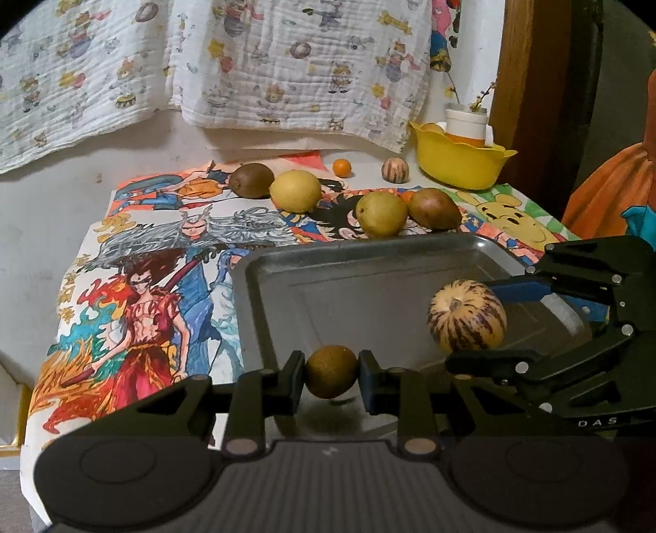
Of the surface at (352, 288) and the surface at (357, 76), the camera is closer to the surface at (352, 288).
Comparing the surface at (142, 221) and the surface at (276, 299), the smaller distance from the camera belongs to the surface at (276, 299).
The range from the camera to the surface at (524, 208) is 50 cm.
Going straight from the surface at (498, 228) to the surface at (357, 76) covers 36 cm.
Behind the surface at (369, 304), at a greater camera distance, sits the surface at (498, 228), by 12 cm.
